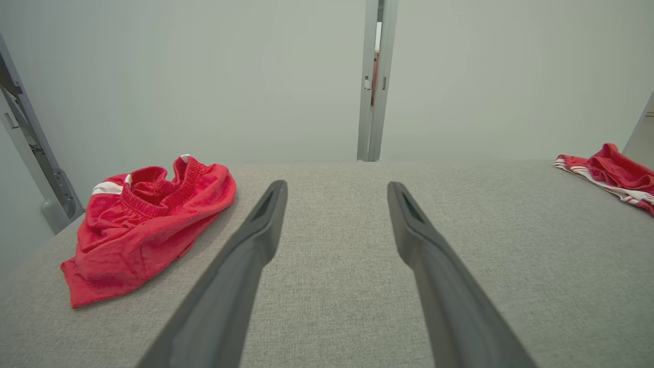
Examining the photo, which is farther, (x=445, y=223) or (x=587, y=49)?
(x=587, y=49)

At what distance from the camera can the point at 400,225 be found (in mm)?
90

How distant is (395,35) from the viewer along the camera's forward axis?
0.673m

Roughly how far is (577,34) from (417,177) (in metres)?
0.750

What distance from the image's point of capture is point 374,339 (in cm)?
20.4

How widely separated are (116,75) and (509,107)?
3.885 ft

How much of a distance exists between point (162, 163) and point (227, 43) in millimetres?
447

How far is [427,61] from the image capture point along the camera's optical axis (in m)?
0.707

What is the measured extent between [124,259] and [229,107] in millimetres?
600

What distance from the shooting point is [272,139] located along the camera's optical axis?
794 mm

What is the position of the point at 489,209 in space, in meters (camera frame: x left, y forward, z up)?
(-0.234, 0.352, -0.049)

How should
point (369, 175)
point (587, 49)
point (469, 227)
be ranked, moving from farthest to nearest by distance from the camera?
point (587, 49)
point (369, 175)
point (469, 227)

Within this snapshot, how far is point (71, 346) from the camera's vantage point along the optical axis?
19.2 centimetres

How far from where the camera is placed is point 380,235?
303mm

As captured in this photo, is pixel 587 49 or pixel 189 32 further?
pixel 587 49

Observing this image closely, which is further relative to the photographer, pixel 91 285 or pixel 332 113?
pixel 332 113

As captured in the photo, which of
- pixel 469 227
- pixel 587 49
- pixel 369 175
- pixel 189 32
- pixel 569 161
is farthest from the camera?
pixel 587 49

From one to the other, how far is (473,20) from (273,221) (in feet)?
2.752

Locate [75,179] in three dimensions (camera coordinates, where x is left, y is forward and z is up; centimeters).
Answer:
(86.9, 82.1, -1.5)

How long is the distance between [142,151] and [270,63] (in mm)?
509

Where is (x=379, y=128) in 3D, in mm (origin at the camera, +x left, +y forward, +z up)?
(-169, 793, 149)

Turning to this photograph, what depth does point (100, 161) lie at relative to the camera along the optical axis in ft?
2.615

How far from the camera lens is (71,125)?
734 millimetres
